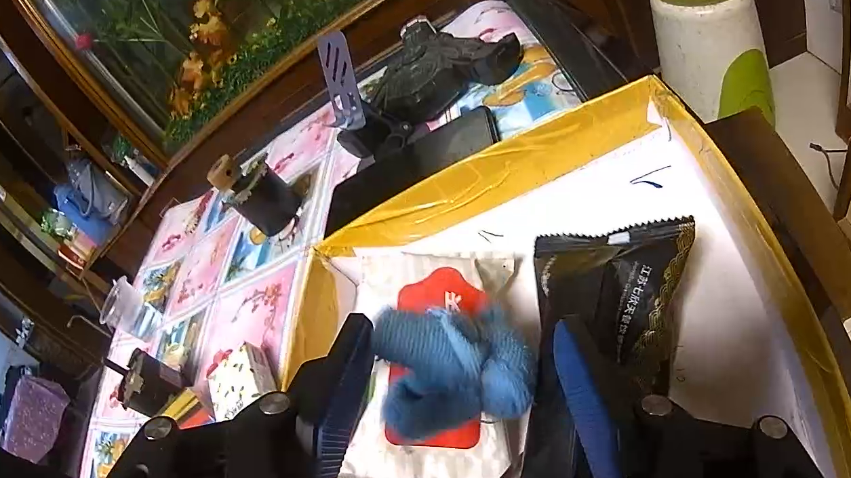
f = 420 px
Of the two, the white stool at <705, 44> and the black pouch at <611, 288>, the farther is the white stool.
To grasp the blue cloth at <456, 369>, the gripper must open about 1.8 inches.
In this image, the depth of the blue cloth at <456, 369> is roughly 5.2 inches.
